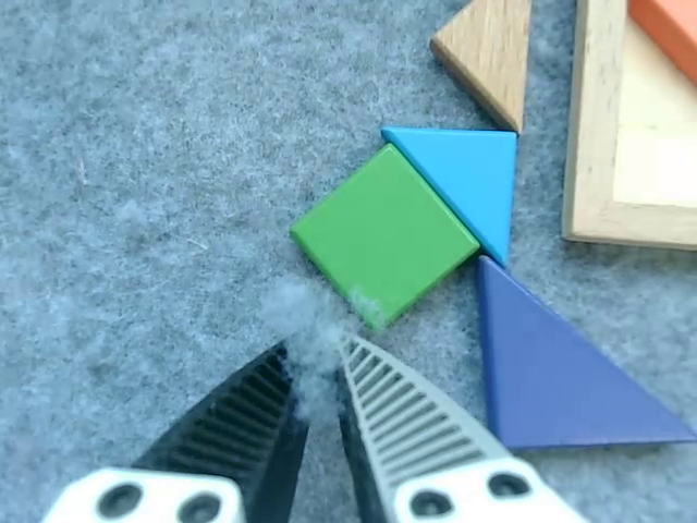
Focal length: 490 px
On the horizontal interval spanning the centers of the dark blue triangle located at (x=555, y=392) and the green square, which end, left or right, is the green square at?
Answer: left
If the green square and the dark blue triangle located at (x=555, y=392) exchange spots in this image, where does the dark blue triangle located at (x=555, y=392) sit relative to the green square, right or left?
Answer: left
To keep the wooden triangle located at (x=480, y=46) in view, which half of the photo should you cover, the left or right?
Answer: left
